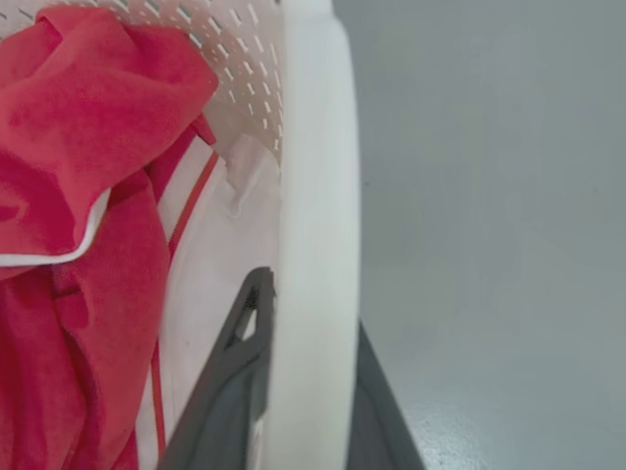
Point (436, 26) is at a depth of 25cm.
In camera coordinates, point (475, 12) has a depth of 25cm.
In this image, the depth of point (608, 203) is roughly 24cm.
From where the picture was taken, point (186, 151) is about 17cm away.
